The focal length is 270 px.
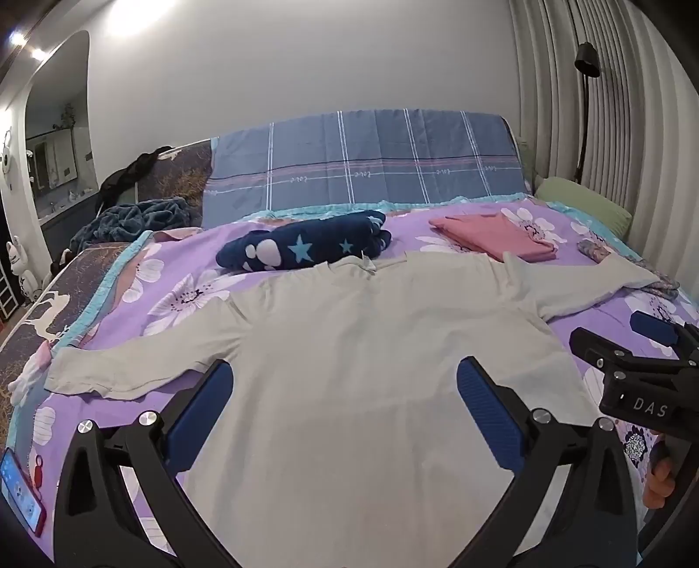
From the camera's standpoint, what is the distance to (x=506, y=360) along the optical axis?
0.887 ft

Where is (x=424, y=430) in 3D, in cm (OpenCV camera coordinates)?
(7.3, 13.9, 22.1)

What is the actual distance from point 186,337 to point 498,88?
1873mm

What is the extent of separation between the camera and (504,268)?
427 mm

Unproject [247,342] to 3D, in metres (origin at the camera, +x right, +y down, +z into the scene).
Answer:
(-0.134, 0.079, 0.339)

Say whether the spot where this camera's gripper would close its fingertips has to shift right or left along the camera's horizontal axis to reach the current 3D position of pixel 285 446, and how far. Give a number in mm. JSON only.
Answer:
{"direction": "left", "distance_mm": 58}

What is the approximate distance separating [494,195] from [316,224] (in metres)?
0.914

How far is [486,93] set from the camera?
1.134 metres

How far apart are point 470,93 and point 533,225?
1006 millimetres

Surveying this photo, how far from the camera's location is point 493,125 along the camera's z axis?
106.3cm

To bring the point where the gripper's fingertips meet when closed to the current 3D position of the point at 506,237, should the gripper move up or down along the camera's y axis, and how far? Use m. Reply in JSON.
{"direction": "up", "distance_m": 0.135}

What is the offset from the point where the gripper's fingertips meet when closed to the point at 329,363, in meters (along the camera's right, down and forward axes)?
(-0.021, 0.058, 0.172)

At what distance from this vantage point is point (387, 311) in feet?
1.231

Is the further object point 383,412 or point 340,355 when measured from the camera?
point 340,355

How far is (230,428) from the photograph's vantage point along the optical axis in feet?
0.748

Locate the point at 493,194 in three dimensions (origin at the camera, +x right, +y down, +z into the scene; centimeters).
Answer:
(65.7, -39.9, 104.0)

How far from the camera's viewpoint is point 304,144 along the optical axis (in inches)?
39.83

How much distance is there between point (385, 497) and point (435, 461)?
55mm

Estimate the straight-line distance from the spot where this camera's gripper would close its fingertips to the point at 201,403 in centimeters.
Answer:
7.3

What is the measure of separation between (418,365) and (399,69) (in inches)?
56.55

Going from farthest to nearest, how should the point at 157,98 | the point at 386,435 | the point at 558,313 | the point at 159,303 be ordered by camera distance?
the point at 157,98
the point at 159,303
the point at 558,313
the point at 386,435

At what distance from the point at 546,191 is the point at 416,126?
725mm

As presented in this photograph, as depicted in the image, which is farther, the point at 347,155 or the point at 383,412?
the point at 347,155

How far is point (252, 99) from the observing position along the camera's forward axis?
1.057 metres

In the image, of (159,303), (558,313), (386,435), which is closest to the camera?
(386,435)

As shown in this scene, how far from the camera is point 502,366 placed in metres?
0.264

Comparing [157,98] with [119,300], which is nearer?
[119,300]
